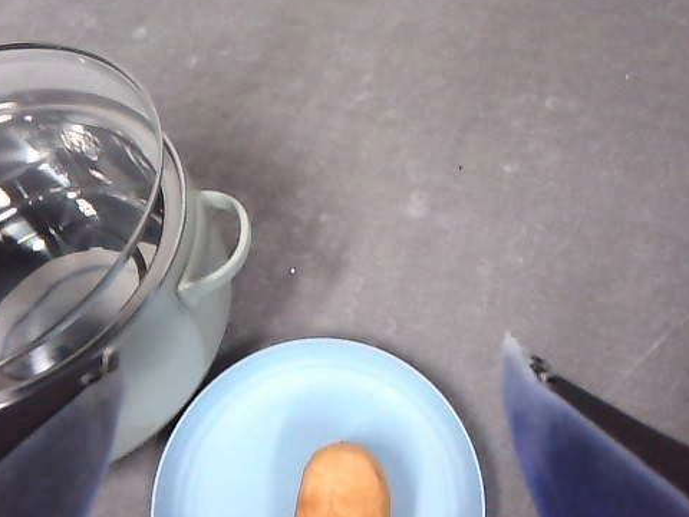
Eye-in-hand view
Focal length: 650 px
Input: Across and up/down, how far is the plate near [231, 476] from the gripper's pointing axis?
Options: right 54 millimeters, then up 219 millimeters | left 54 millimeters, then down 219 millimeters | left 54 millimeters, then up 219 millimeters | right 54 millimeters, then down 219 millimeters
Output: left 54 millimeters, then down 219 millimeters
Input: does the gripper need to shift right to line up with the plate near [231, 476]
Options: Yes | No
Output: No
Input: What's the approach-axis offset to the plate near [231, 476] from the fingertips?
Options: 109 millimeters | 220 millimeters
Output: 220 millimeters
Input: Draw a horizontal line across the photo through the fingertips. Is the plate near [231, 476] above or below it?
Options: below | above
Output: below
